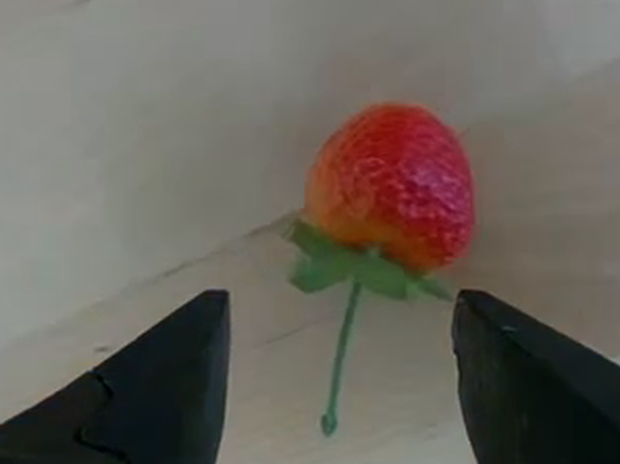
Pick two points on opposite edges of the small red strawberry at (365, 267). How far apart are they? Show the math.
True size ≈ 2.7 cm
Opposite edges: (298, 247), (443, 292)
Apparent size = √((443 − 298)² + (292 − 247)²) = 152 px
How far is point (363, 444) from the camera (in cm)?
12.9
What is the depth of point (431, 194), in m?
0.102
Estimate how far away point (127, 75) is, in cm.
11.4
